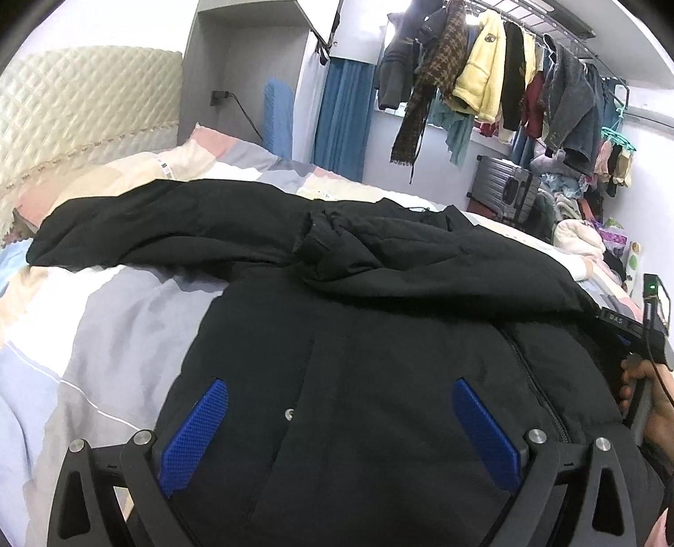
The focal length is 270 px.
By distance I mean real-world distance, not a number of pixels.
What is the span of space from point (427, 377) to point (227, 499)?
154 millimetres

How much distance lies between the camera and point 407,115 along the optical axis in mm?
1232

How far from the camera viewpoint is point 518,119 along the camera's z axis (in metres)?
0.92

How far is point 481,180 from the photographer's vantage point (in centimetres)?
195.6

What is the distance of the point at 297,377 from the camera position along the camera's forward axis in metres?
0.18

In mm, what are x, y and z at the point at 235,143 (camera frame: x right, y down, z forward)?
(-344, -454, 820)

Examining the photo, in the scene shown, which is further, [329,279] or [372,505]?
[329,279]

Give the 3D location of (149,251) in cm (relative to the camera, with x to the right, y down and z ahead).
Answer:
(-23.0, -3.3, 28.0)

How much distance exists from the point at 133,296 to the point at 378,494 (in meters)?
0.28

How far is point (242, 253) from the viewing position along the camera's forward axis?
306 mm

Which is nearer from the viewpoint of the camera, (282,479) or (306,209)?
(282,479)

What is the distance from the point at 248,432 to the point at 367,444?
0.07 metres

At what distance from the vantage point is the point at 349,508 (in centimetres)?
9.5

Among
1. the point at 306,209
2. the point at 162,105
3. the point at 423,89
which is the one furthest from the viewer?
the point at 423,89

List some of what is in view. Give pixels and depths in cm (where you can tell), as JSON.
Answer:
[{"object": "large black jacket", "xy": [344, 299], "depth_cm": 25.9}, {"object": "quilted headboard", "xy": [78, 113]}, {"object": "patchwork duvet", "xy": [99, 325]}]

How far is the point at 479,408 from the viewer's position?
8.0 centimetres

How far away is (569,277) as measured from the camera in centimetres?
28.0

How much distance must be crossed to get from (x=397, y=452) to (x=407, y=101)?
66.92 inches
